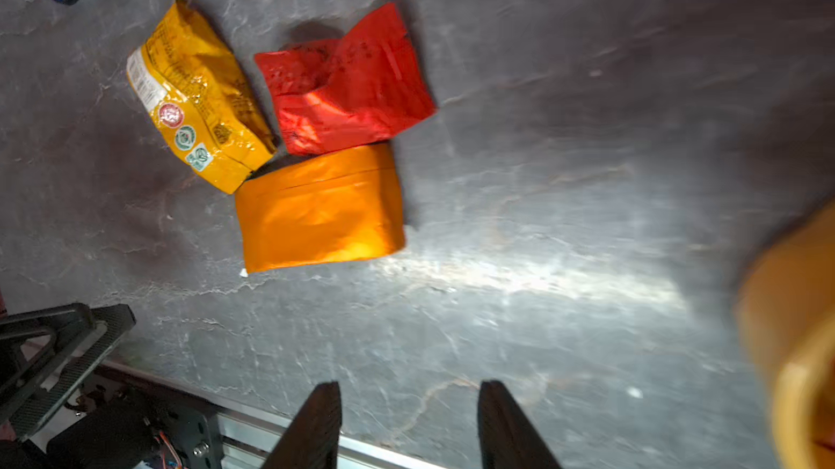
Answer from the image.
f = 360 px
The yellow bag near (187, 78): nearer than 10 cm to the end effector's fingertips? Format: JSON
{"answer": false}

